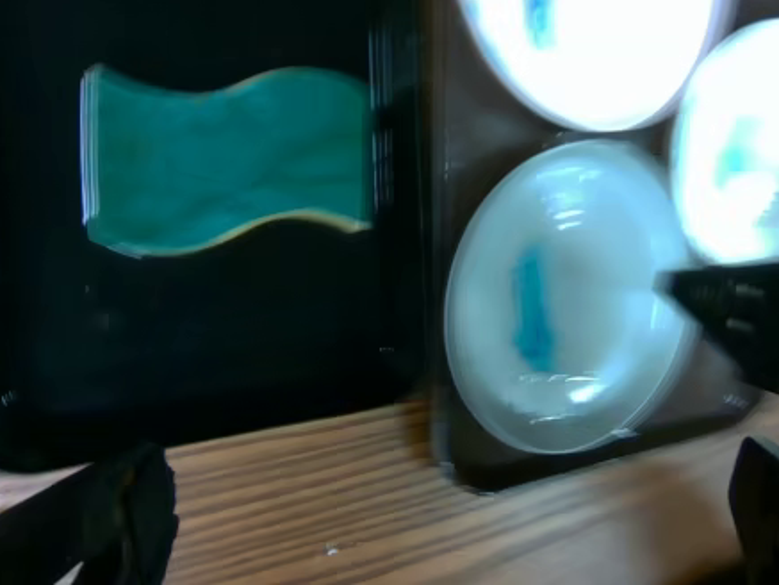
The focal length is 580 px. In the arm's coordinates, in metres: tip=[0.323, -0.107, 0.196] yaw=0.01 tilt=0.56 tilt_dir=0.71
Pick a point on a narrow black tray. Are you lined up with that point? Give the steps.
Narrow black tray: pixel (113, 350)
Where the gripper would land: (266, 291)
Error right in the picture ≈ -0.066 m
Error up in the picture ≈ -0.022 m
Picture right, in the arm's axes = (cos(yaw), sin(yaw)) = (cos(0.01), sin(0.01)) = (1.000, 0.010)
Picture up, in the arm's axes = (-sin(yaw), cos(yaw)) = (-0.010, 1.000)
Move = error right · picture right + error up · picture up = -0.066 · (1.000, 0.010) + (-0.022) · (-0.010, 1.000) = (-0.066, -0.023) m
New position = tip + move = (0.323, -0.107) + (-0.066, -0.023) = (0.257, -0.130) m
Distance to move = √((-0.066)² + (-0.023)²) = 0.070 m
Lined up (within 0.02 m)? 0.070 ≥ 0.02, so no
